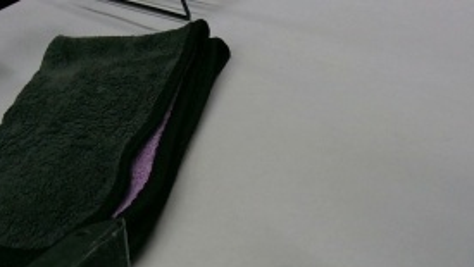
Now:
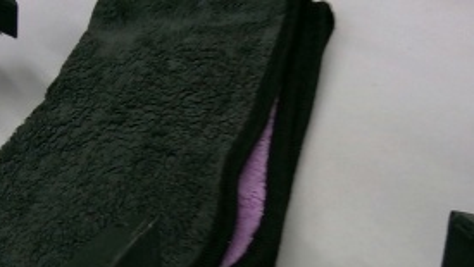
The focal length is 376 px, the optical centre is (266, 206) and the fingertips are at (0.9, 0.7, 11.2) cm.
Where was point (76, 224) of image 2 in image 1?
[15, 201]
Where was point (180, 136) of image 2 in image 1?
[97, 137]
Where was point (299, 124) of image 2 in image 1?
[188, 124]
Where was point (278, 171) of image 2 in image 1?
[164, 154]
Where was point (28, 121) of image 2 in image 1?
out of view
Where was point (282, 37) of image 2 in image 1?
[181, 64]
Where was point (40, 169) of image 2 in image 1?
out of view
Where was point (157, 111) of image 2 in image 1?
[84, 122]
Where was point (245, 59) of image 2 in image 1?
[151, 81]
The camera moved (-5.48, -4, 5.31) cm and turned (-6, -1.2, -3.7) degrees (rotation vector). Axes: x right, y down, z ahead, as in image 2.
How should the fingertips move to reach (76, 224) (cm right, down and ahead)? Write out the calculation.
In image 1: (15, 201)
Lens distortion: small
Without the rotation = (15, 201) rotated by (6, 1.2, 3.7) degrees = (26, 146)
Parallax in y = 146 − 224 = -78 px
Pixels from centre = 146 − 206 = -60 px
Depth = (focal length × move down − pixels from centre × move ahead) ÷ parallax = (376 × (-4) − (-60) × 5.31) ÷ (-78) = (-1504 − (-318.6)) ÷ (-78) = -1185.4 ÷ (-78) = 15.2 cm
Right of the camera = (x − centre x) × depth ÷ focal length = (76 − 266) × 15.2 ÷ 376 = -7.7 cm
Down from the camera = (y − centre y) × depth ÷ focal length = (224 − 206) × 15.2 ÷ 376 = 0.7 cm
Offset = (right, down, depth) − fingertips = (-7.7, 0.7, 15.2) − (0.9, 0.7, 11.2) = (-8.6, 0.0, 4.0) cm
Between the fingers? no
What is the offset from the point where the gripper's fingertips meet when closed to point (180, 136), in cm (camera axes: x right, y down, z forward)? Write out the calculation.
In image 1: (97, 137)
Lens distortion: small
Without the rotation = (97, 137) rotated by (6, 1.2, 3.7) degrees = (108, 85)
Parallax in x = 108 − 180 = -72 px
Pixels from centre = 108 − 266 = -158 px
Depth = (focal length × move right − pixels from centre × move ahead) ÷ parallax = (376 × (-5.48) − (-158) × 5.31) ÷ (-72) = (-2060.48 − (-838.98)) ÷ (-72) = -1221.5 ÷ (-72) = 17.0 cm
Right of the camera = (x − centre x) × depth ÷ focal length = (180 − 266) × 17.0 ÷ 376 = -3.9 cm
Down from the camera = (y − centre y) × depth ÷ focal length = (136 − 206) × 17.0 ÷ 376 = -3.2 cm
Offset = (right, down, depth) − fingertips = (-3.9, -3.2, 17.0) − (0.9, 0.7, 11.2) = (-4.8, -3.9, 5.8) cm
Between the fingers? no
